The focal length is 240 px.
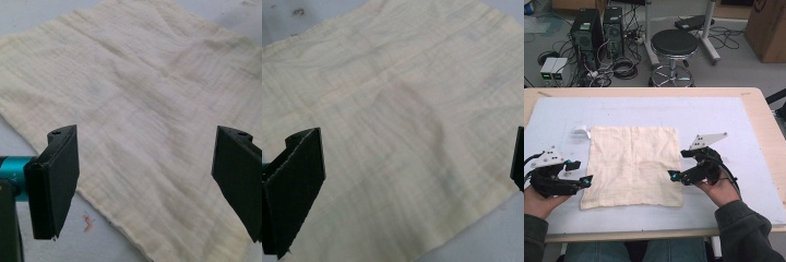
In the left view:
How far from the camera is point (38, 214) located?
0.232 feet

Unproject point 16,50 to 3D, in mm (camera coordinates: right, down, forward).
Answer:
(-122, -85, 245)

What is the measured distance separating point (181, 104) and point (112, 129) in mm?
75

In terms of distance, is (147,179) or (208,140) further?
(208,140)

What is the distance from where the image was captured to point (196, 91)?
24.5 centimetres

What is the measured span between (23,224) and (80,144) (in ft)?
0.226

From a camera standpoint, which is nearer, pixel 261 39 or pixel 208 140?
pixel 208 140

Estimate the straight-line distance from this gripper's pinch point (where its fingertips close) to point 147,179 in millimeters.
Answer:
70

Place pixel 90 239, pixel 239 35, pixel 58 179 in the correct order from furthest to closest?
pixel 239 35, pixel 90 239, pixel 58 179

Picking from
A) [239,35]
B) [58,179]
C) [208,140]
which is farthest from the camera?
[239,35]

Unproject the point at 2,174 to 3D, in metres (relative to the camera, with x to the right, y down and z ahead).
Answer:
(-0.042, 0.014, 0.075)

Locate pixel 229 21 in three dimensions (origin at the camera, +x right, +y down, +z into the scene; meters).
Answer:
(0.144, -0.160, 0.348)

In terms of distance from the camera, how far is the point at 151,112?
0.219 meters

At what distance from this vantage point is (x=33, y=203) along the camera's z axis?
0.231ft

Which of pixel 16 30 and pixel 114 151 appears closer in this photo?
pixel 114 151

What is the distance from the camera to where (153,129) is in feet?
0.679

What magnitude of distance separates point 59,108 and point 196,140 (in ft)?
0.403

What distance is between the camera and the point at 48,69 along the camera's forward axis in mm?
235

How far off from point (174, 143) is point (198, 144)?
0.83 inches

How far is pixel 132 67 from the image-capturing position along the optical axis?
254mm

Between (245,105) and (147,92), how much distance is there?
99 millimetres

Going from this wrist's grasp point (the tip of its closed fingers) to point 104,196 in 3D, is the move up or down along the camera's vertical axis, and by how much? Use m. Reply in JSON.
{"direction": "down", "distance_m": 0.038}

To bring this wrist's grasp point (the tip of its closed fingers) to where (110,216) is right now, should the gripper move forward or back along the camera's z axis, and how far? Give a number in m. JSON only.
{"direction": "forward", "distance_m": 0.043}

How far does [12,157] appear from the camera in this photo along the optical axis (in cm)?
8.1

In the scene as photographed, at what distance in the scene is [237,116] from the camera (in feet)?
0.755

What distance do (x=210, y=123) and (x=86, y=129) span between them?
112 millimetres

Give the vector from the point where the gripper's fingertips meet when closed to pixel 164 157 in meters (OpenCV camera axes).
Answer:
(0.021, 0.014, 0.077)
